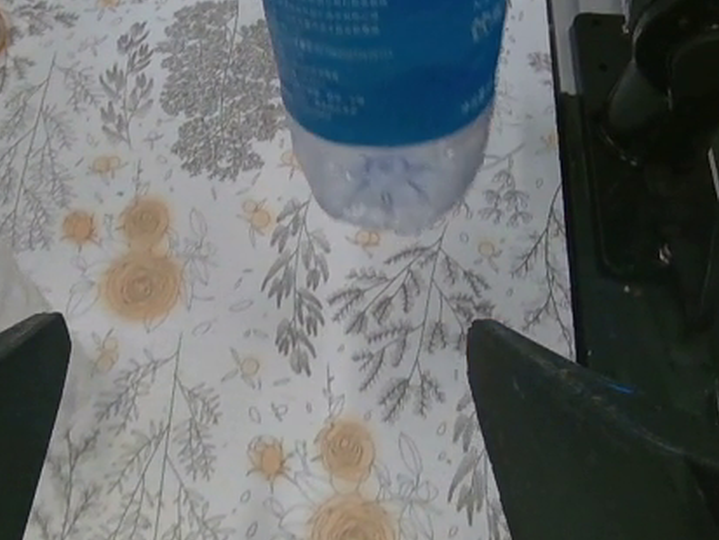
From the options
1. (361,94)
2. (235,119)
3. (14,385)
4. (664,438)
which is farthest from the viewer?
(235,119)

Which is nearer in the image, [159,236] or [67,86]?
[159,236]

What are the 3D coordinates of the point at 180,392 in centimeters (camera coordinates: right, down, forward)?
(-9.2, 6.3, 34.4)

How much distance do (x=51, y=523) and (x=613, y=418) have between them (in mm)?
295

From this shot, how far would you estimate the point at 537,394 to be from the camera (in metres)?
0.12

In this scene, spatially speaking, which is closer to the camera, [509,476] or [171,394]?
[509,476]

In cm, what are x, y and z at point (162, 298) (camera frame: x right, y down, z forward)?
(-10.8, 1.6, 36.6)

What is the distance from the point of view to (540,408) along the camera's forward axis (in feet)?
0.39

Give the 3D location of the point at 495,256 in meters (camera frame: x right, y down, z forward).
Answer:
(0.075, -0.008, 0.395)

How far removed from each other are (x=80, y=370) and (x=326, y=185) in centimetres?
21.1

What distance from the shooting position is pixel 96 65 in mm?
437

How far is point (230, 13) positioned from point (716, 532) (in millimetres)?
460

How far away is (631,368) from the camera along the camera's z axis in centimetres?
37.5

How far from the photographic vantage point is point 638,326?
386 millimetres

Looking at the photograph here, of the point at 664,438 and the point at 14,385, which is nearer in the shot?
the point at 664,438

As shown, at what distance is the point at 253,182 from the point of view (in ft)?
1.33

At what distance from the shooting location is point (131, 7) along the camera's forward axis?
1.517 ft

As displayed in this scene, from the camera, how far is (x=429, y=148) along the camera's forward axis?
0.18 meters

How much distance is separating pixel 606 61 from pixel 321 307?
25.5cm

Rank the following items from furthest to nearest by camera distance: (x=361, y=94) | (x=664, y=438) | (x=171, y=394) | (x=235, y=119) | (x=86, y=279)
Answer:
(x=235, y=119) → (x=86, y=279) → (x=171, y=394) → (x=361, y=94) → (x=664, y=438)

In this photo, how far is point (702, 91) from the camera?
1.127ft

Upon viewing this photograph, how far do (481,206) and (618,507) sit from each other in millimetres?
323

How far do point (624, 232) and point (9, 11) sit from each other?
0.43 metres
